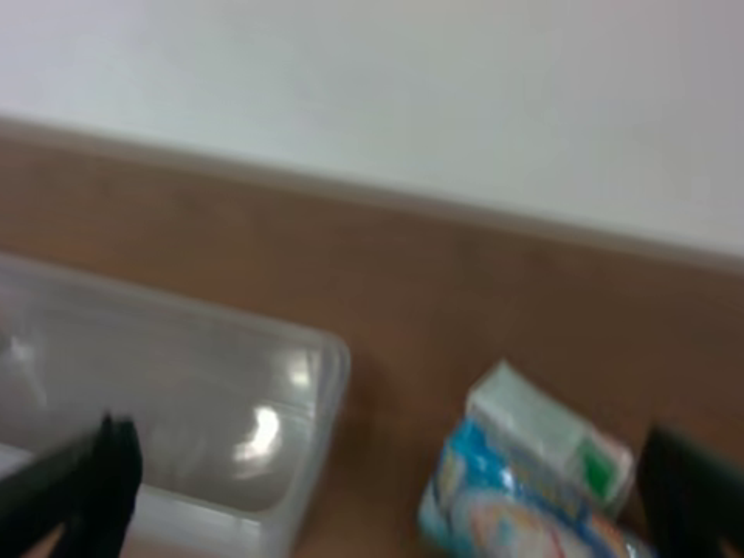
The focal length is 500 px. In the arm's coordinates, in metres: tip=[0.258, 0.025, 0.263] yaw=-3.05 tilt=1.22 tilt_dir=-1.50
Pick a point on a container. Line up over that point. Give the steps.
Container: at (44, 346)
Spot straight below the gripper: below the picture
Gap right in the picture: about -0.279 m
Gap up in the picture: about 0.212 m
Picture right, in the arm's axes = (cos(yaw), sin(yaw)) = (cos(-3.05), sin(-3.05)) = (-0.996, -0.091)
Picture up, in the arm's axes = (-sin(yaw), cos(yaw)) = (0.091, -0.996)
Move = gap right * picture right + gap up * picture up = -0.279 * (-0.996, -0.091) + 0.212 * (0.091, -0.996) = (0.297, -0.186) m
Target = tip + move = (0.258, 0.025) + (0.297, -0.186) = (0.555, -0.161) m
Length of the move = sqrt(0.297^2 + (-0.186)^2) = 0.350 m
Already lined up (within 0.02 m)? 0.350 >= 0.02, so no
